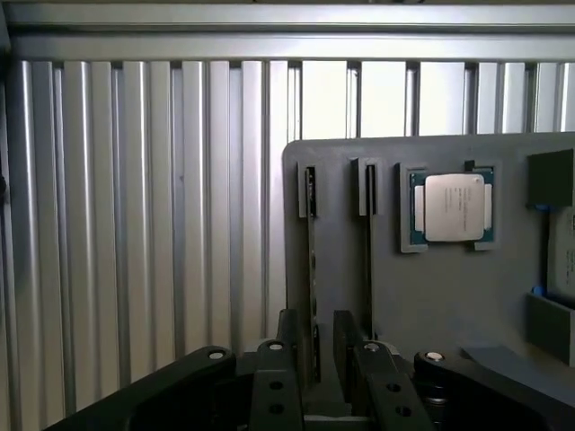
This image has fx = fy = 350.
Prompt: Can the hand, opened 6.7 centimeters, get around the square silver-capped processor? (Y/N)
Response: Y.

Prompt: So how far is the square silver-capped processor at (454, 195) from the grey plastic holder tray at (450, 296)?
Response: 7.0 centimeters.

